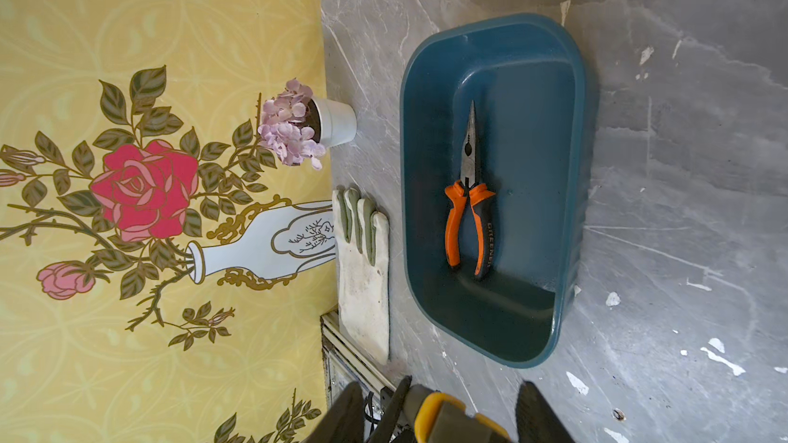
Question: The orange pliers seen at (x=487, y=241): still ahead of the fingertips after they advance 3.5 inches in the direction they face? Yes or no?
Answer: Yes

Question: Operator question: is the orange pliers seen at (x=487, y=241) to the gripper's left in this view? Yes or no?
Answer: No

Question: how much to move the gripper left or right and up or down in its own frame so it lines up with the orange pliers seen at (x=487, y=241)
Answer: Right 2.0 inches / down 2.7 inches

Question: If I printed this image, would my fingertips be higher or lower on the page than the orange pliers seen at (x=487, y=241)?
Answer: Lower

